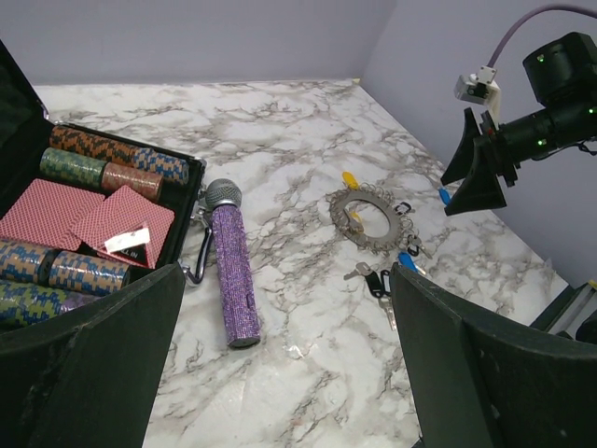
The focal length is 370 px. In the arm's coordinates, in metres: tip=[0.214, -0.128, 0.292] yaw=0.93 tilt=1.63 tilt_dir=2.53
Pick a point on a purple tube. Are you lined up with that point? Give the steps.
Purple tube: at (241, 322)
Spot straight below the gripper: (198, 442)
Gap right in the picture ≈ 0.020 m
Gap up in the picture ≈ 0.110 m
Picture right, in the arm's axes = (cos(yaw), sin(yaw)) = (cos(0.93), sin(0.93)) = (0.598, 0.802)
Picture up, in the arm's axes = (-sin(yaw), cos(yaw)) = (-0.802, 0.598)
Move = gap right · picture right + gap up · picture up = 0.020 · (0.598, 0.802) + 0.110 · (-0.802, 0.598) = (-0.076, 0.082) m
Target = tip + move = (0.214, -0.128) + (-0.076, 0.082) = (0.138, -0.046) m
Length of the move = √((-0.076)² + 0.082²) = 0.112 m
Lined up (within 0.02 m)? 0.112 ≥ 0.02, so no
